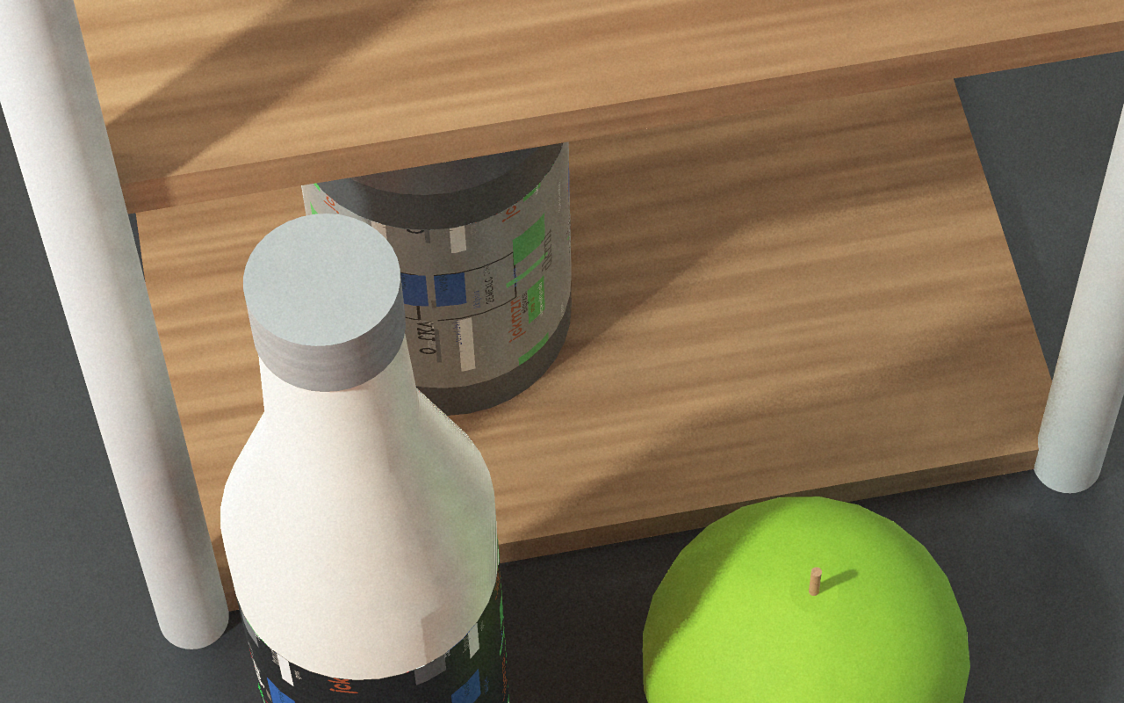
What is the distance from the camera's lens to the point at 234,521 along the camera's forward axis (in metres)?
0.617

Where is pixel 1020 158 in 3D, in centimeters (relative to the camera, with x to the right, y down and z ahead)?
(13.4, -5.6, 84.2)

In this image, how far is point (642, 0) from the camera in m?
0.621

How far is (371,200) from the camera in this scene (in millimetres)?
703

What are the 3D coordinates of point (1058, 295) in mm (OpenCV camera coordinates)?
(141, -16, 817)

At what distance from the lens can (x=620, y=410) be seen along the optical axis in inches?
30.99

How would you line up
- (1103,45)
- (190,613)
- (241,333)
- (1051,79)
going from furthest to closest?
1. (1051,79)
2. (241,333)
3. (190,613)
4. (1103,45)

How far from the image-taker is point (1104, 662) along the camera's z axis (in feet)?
2.487

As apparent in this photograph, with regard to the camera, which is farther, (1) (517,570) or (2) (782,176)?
(2) (782,176)

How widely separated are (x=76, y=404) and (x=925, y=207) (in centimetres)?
24.6

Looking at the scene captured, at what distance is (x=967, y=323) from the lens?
800 millimetres

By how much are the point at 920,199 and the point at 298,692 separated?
0.874 feet

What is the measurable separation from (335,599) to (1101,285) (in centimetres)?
21.2

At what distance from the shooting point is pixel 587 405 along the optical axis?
31.02 inches

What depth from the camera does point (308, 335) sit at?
1.779ft

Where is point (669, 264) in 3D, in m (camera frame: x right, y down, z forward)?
(0.030, -0.024, 0.811)

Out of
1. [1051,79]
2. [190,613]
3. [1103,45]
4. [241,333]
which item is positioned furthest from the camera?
[1051,79]

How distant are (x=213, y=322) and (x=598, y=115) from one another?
0.736ft

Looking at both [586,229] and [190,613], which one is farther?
[586,229]

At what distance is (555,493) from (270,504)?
185 millimetres

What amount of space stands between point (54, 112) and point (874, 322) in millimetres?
307

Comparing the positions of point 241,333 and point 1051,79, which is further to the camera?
point 1051,79

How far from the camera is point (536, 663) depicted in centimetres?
76.0
